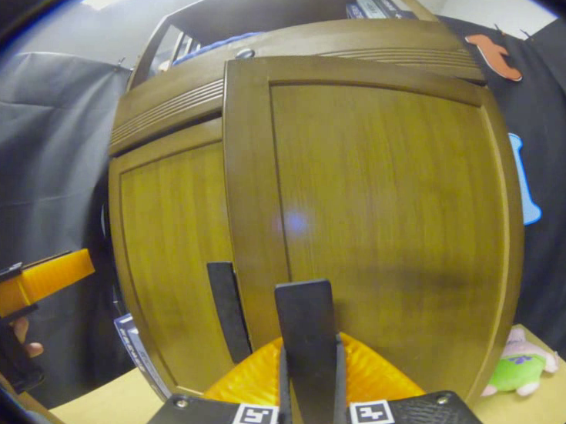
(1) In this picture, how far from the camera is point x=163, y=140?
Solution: Approximately 11.6 in.
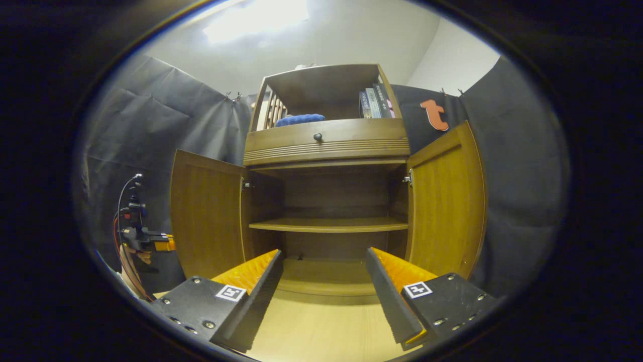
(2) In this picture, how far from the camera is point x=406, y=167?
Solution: Approximately 17.6 in.
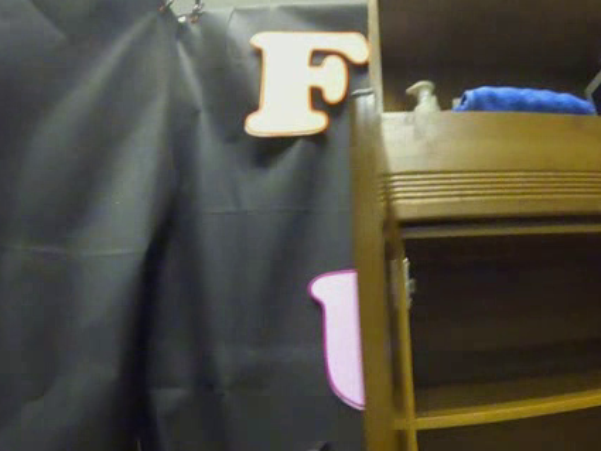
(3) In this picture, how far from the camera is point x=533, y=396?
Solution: Approximately 16.5 in.
